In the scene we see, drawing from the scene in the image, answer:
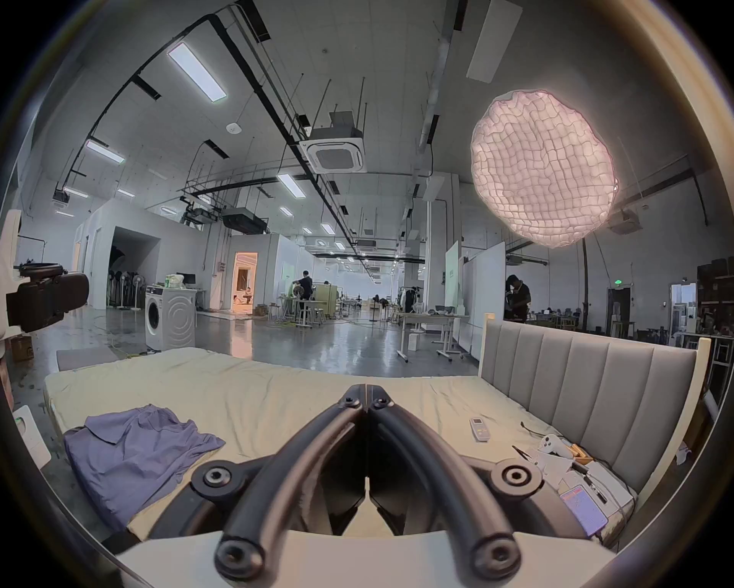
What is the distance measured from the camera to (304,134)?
4.52 metres

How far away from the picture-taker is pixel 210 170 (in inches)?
221.36

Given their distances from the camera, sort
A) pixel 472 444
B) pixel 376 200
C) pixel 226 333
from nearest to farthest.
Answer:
pixel 472 444, pixel 226 333, pixel 376 200

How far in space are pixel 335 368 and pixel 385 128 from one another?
5.55 metres

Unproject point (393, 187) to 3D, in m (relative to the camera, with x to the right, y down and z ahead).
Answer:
(0.966, -3.848, 7.230)

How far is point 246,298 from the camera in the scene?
7.12 m

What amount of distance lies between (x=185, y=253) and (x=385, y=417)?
8.63 meters

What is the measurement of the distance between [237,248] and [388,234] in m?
5.82

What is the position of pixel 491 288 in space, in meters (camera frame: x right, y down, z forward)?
(1.824, -0.084, 2.870)

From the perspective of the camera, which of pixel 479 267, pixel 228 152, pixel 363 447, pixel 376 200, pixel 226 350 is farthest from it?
pixel 376 200

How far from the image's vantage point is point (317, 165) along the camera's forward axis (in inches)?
136.57

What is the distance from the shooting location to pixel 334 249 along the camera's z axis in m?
8.02

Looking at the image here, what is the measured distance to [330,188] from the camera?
756.4cm

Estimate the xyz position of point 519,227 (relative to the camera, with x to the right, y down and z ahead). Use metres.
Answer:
(0.904, -0.394, 1.043)

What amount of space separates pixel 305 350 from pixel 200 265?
6.11m

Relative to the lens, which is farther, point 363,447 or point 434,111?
point 434,111

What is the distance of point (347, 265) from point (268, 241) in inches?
118.86

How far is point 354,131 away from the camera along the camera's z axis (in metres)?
2.87

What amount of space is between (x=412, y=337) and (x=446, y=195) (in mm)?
4808

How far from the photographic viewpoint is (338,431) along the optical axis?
7.2 cm

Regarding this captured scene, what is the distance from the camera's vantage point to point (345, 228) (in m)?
8.14

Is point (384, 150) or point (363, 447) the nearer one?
point (363, 447)

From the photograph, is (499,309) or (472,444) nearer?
(472,444)
